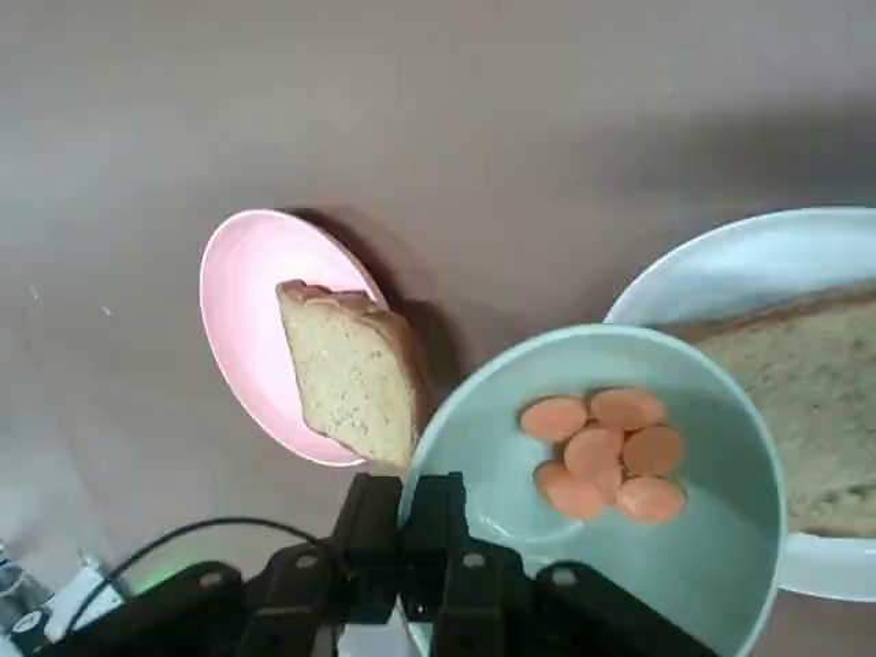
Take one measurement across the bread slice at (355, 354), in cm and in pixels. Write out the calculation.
True size ≈ 11.1 cm
Edges: (342, 293), (378, 461)
Size in the image = √((378 − 342)² + (461 − 293)²) = 172 px
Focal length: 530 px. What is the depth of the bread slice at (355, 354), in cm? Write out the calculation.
Distance from the camera = focal length × true size ÷ size in the image = 530 × 11.1 ÷ 172 = 34.2 cm
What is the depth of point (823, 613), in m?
0.273
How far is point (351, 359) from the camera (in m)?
0.331
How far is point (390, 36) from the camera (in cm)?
28.6
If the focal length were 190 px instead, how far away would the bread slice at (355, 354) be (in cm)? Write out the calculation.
Distance from the camera = focal length × true size ÷ size in the image = 190 × 11.1 ÷ 172 = 12.3 cm
